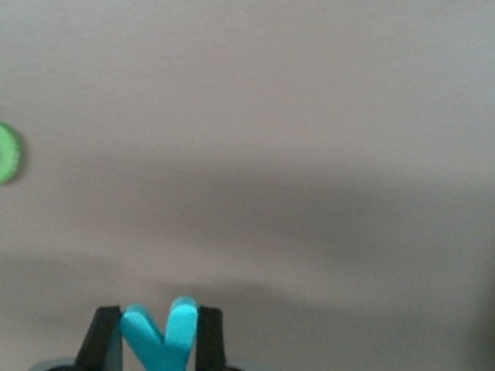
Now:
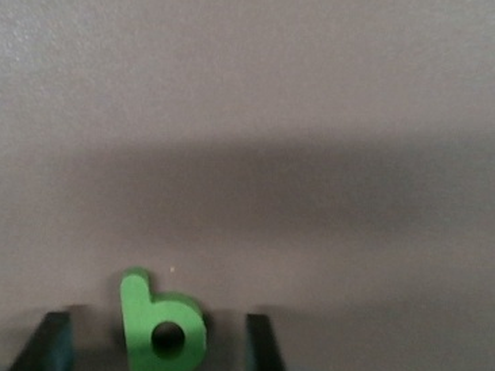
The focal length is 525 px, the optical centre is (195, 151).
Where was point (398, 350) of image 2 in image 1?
[169, 218]
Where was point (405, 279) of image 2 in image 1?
[187, 164]
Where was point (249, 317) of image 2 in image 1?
on the gripper
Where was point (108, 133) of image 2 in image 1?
out of view
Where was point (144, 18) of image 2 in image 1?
out of view
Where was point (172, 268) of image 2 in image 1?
[6, 104]
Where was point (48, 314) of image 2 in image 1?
on the gripper
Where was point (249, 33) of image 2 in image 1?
out of view
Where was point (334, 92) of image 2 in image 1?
out of view
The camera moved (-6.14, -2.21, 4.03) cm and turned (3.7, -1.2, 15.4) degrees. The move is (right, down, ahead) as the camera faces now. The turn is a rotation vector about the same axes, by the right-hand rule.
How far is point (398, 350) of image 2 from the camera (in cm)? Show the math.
In image 1: (169, 218)
Lens distortion: small
Without the rotation = (169, 218) rotated by (-3.7, 1.2, -15.4) degrees = (203, 255)
Disparity in x = 203 - 398 = -195 px
Pixels from centre = 203 - 195 = 8 px
Depth = (focal length * move right - pixels from centre * move ahead) / disparity = (525 * (-6.14) - 8 * 4.03) / (-195) = (-3223.5 - 32.24) / (-195) = -3255.74 / (-195) = 16.7 cm
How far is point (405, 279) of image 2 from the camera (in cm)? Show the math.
In image 1: (187, 164)
Lens distortion: small
Without the rotation = (187, 164) rotated by (-3.7, 1.2, -15.4) degrees = (206, 198)
Disparity in x = 206 - 405 = -199 px
Pixels from centre = 206 - 195 = 11 px
Depth = (focal length * move right - pixels from centre * move ahead) / disparity = (525 * (-6.14) - 11 * 4.03) / (-199) = (-3223.5 - 44.33) / (-199) = -3267.83 / (-199) = 16.4 cm
